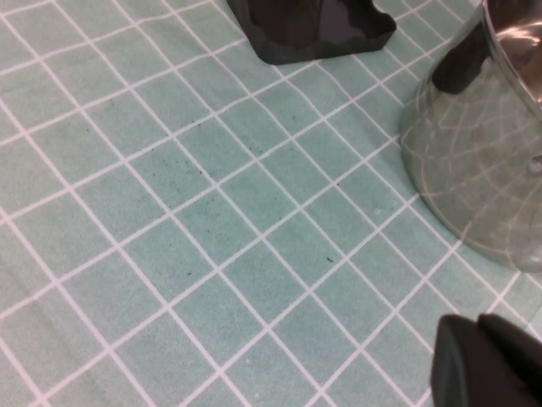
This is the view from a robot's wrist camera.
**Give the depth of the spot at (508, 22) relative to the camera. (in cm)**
From the viewpoint of this photo, the spot at (508, 22) is 43.8 centimetres away.

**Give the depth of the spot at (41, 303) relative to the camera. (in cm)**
From the viewpoint of this photo, the spot at (41, 303) is 27.6 centimetres away.

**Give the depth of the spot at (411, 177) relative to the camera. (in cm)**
From the viewpoint of this photo, the spot at (411, 177) is 40.9 centimetres away.

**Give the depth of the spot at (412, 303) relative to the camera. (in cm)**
From the viewpoint of this photo, the spot at (412, 303) is 35.4 centimetres away.

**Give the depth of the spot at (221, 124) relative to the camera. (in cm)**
From the viewpoint of this photo, the spot at (221, 124) is 37.7 centimetres away.

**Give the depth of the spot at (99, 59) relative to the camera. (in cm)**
From the viewpoint of this photo, the spot at (99, 59) is 37.0 centimetres away.

